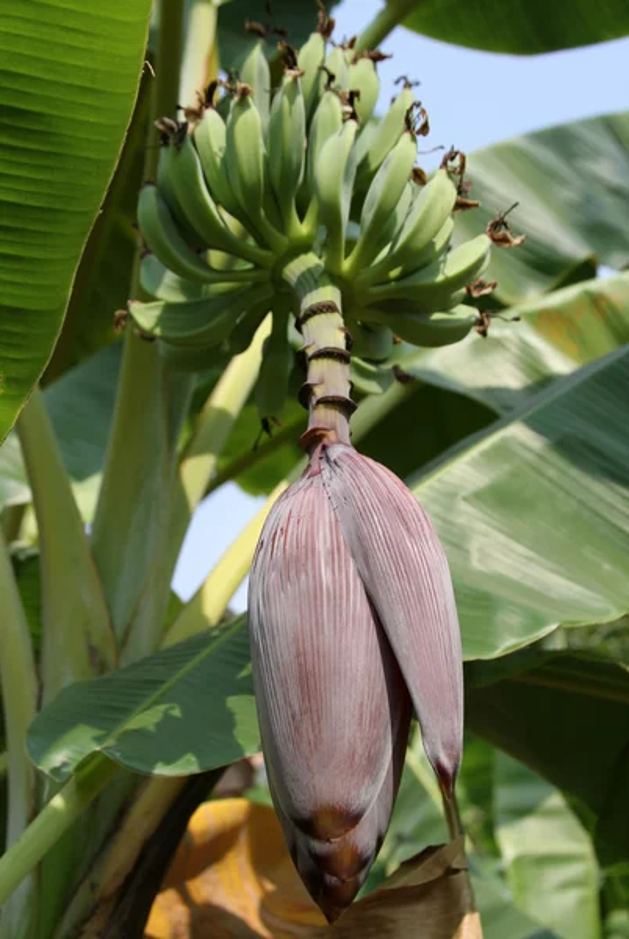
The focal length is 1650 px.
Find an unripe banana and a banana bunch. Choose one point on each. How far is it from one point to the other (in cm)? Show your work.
Unripe banana: pixel (287, 149), depth ~ 127.3 cm
Banana bunch: pixel (296, 205), depth ~ 133.3 cm
Gap across the image ~ 3.4 cm
Depth gap = 133.3 - 127.3 = 6.0 cm
Total distance = sqrt(gap across the image**2 + depth gap**2) = sqrt(3.4**2 + 6.0**2) = 6.9 cm
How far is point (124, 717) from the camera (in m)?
1.23
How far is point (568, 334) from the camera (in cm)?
188.9
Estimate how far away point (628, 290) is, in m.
1.90
